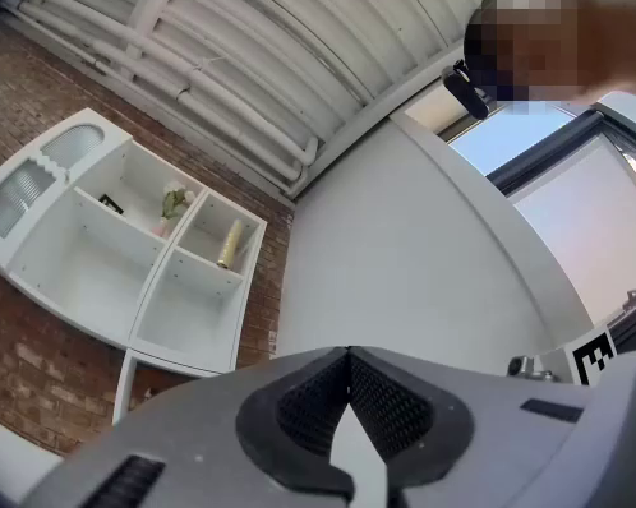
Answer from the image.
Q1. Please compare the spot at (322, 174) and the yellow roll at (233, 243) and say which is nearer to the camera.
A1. the yellow roll at (233, 243)

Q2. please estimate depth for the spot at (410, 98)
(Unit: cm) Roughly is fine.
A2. 105 centimeters

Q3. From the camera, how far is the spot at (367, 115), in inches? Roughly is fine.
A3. 46 inches

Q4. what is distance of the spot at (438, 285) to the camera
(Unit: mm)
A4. 483 millimeters

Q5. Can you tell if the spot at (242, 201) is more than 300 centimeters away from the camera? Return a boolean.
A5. false

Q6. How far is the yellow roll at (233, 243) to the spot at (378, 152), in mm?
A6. 1006 millimeters

